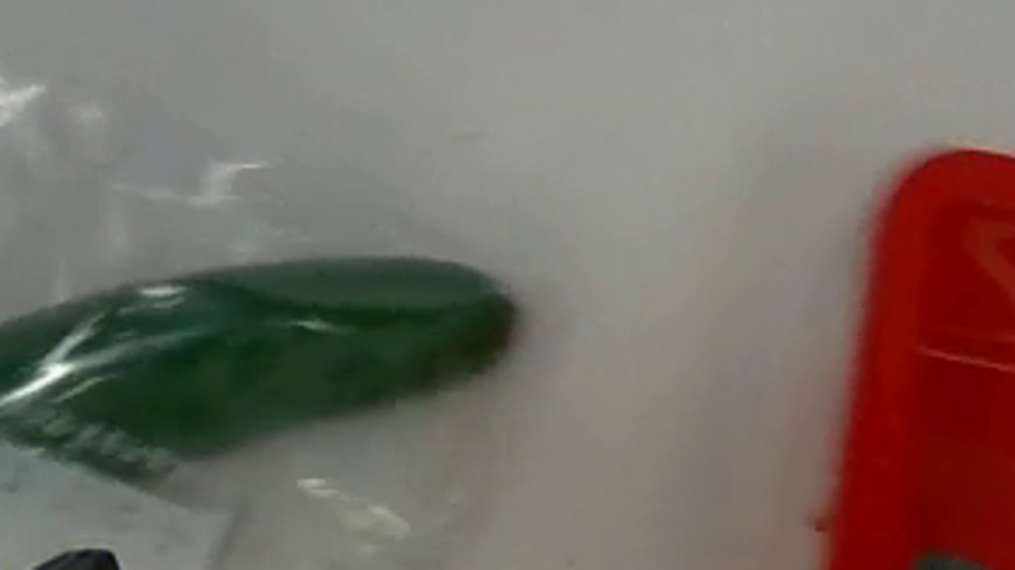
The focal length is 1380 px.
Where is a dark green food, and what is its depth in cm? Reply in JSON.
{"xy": [131, 382], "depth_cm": 33.7}
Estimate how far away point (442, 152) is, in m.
0.387
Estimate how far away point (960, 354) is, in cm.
36.8
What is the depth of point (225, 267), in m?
0.376
